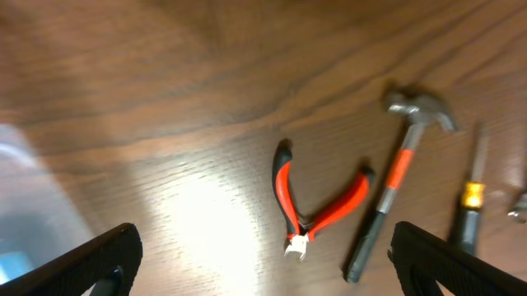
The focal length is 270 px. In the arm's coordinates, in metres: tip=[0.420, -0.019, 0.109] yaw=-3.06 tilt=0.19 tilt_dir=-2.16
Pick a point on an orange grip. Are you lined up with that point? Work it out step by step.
Orange grip: pixel (405, 155)
Where the gripper would land: (243, 148)
Error right in the image ~ 0.130 m
Error up in the image ~ -0.007 m
Image right, in the arm's axes = (cos(yaw), sin(yaw)) = (cos(-3.06), sin(-3.06)) = (-0.997, -0.082)
Image up, in the arm's axes = (-sin(yaw), cos(yaw)) = (0.082, -0.997)
Move = error right * image right + error up * image up = 0.130 * (-0.997, -0.082) + (-0.007) * (0.082, -0.997) = (-0.130, -0.004) m
Goal = tip + move = (0.420, -0.019) + (-0.130, -0.004) = (0.290, -0.023) m
Distance to move = sqrt((-0.130)**2 + (-0.004)**2) = 0.130 m
Lined up (within 0.02 m)? 0.130 >= 0.02, so no
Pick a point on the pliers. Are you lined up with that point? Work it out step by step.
Pliers: pixel (300, 235)
Where the gripper would land: (243, 148)
Error right in the image ~ 0.049 m
Error up in the image ~ -0.079 m
Image right, in the arm's axes = (cos(yaw), sin(yaw)) = (cos(-3.06), sin(-3.06)) = (-0.997, -0.082)
Image up, in the arm's axes = (-sin(yaw), cos(yaw)) = (0.082, -0.997)
Move = error right * image right + error up * image up = 0.049 * (-0.997, -0.082) + (-0.079) * (0.082, -0.997) = (-0.055, 0.075) m
Goal = tip + move = (0.420, -0.019) + (-0.055, 0.075) = (0.365, 0.056) m
Distance to move = sqrt((-0.055)**2 + 0.075**2) = 0.093 m
Lined up (within 0.02 m)? 0.093 >= 0.02, so no
